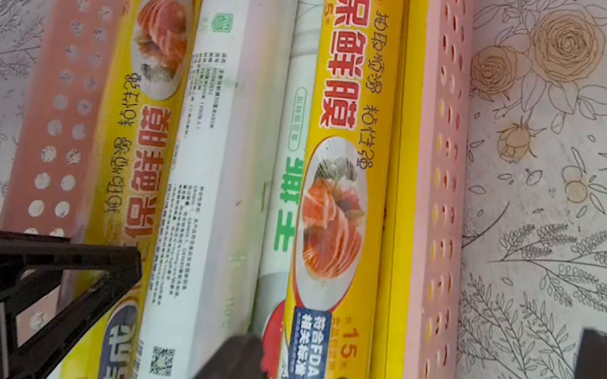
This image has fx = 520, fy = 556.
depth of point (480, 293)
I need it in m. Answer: 0.270 m
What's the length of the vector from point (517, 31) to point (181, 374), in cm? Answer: 22.8 cm
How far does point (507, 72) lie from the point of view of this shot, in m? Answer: 0.269 m
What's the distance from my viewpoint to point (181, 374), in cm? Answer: 27.1 cm
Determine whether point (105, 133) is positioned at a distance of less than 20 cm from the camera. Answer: no
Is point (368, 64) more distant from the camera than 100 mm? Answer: yes
